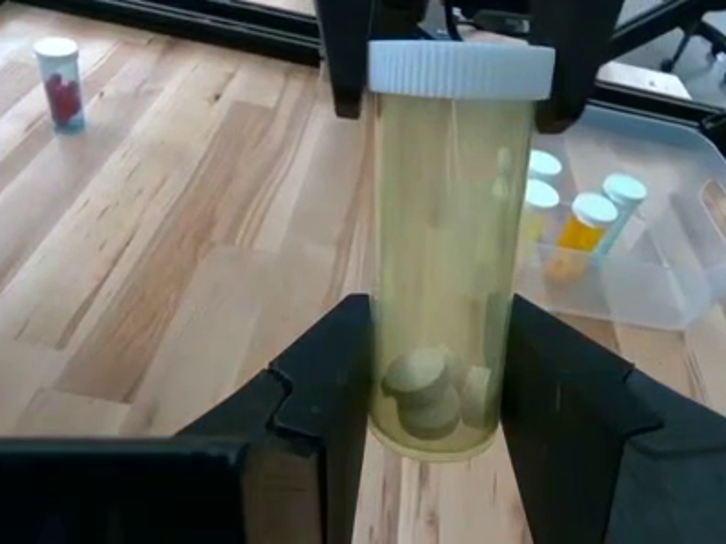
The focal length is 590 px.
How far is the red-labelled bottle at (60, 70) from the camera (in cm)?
41.0
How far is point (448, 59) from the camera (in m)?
0.076
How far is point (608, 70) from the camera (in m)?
0.684
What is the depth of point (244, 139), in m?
0.458
